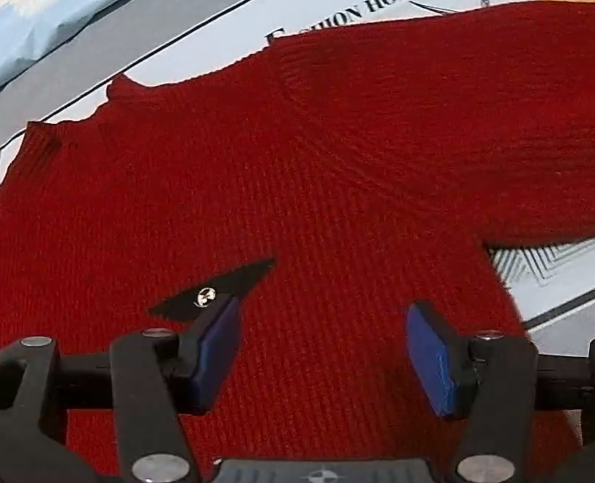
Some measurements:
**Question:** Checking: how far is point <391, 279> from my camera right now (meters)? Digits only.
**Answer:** 0.275

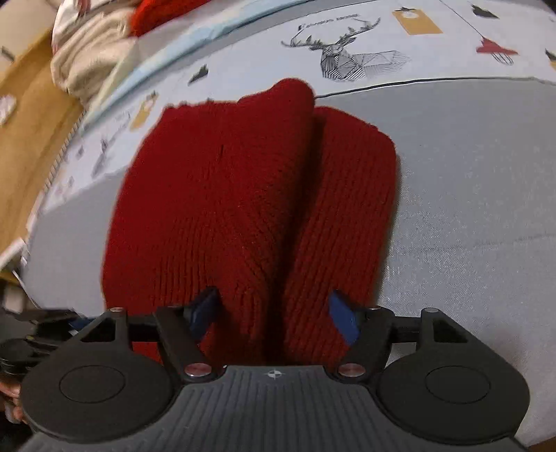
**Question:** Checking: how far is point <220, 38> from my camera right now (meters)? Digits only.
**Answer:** 0.538

